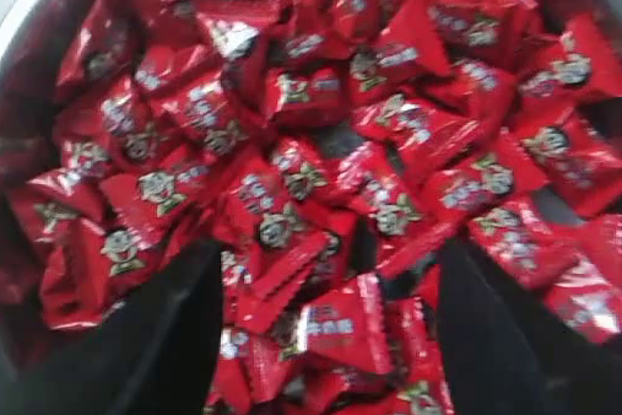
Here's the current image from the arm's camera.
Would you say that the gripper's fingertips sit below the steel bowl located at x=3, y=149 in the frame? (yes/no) yes
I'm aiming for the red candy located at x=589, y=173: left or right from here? right
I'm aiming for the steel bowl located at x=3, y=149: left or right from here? left
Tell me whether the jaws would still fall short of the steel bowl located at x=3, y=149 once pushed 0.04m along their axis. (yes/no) yes
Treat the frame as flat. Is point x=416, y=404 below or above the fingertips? below
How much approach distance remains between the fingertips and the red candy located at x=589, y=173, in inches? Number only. 3.2
